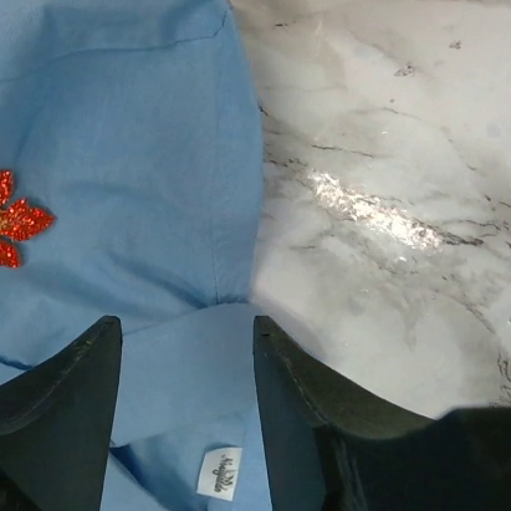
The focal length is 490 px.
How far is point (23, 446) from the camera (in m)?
0.069
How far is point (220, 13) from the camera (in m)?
0.182
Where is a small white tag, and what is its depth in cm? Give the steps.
Position in the image: (218, 480)
Edge pixels: (201, 468), (237, 474)
Apparent size = √((237 - 201)² + (474 - 468)²) = 36 px
True size ≈ 1.8 cm
Distance from the camera = focal length × true size / apparent size = 490 × 1.8 / 36 = 24.5 cm
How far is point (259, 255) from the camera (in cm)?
22.6
